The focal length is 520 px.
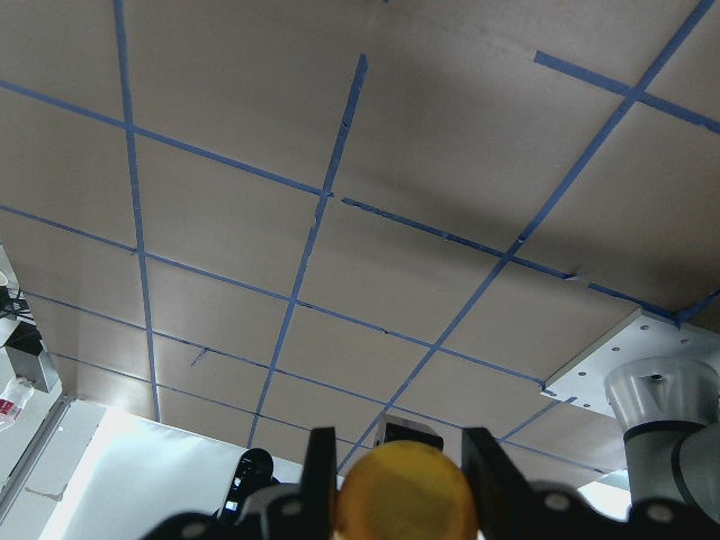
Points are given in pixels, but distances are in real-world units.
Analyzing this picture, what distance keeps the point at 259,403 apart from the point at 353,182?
695mm

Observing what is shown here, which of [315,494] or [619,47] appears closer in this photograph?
[315,494]

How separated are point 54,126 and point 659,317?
0.798m

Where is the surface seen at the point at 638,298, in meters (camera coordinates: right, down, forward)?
(0.355, 0.037, 0.672)

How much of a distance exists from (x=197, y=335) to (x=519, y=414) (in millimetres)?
610

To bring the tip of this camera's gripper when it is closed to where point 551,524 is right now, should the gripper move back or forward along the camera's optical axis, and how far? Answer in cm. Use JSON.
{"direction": "back", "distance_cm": 5.6}

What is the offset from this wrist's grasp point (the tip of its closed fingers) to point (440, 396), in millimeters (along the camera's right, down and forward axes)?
(132, 176, 807)

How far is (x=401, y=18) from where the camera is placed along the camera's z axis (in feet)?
1.508

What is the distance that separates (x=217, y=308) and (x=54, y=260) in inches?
10.89

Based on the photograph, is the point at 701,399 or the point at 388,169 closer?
the point at 388,169

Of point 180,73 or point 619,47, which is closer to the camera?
point 619,47

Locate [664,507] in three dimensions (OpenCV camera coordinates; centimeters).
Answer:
(6.1, 4.8, 10.5)

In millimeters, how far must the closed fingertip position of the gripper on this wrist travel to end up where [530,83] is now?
421

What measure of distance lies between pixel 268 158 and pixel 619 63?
370 mm

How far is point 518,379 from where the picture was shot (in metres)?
0.873

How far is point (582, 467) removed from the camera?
3.564 feet

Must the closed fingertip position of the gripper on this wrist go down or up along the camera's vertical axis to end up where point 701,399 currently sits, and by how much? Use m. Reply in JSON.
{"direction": "down", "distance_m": 0.119}

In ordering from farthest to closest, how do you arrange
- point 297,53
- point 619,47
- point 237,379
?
point 237,379 > point 297,53 > point 619,47

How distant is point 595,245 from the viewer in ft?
2.026

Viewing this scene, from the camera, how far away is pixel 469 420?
101.6 centimetres

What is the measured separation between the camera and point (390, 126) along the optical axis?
0.546 meters

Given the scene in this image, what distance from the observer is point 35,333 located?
124.6 cm

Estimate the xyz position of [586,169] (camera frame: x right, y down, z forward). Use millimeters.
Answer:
(232, -104, 541)

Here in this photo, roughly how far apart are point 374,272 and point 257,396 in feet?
1.738

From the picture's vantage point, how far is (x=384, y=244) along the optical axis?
68.4cm

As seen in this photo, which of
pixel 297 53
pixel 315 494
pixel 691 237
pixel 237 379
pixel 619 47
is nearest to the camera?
pixel 315 494

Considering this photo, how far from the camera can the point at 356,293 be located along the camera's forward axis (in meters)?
0.775
